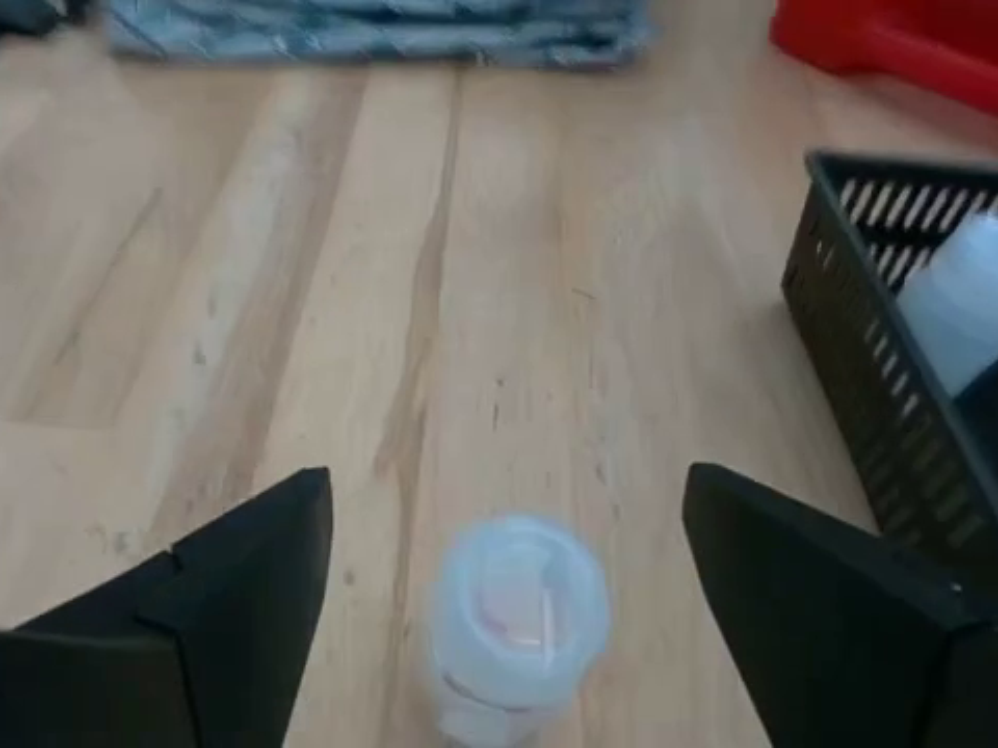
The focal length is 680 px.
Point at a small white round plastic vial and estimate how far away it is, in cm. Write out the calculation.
Pixel: (518, 616)
Opposite edges: (431, 631), (608, 631)
Size in pixels = 608 - 431 = 177 px
Real size ≈ 3.2 cm
Distance from the camera = focal length × real size / size in pixels = 680 × 3.2 / 177 = 12.3 cm
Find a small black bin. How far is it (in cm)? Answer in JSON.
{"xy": [949, 456], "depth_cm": 16.4}
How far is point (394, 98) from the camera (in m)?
0.332
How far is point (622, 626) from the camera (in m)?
0.182
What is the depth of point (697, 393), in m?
0.233
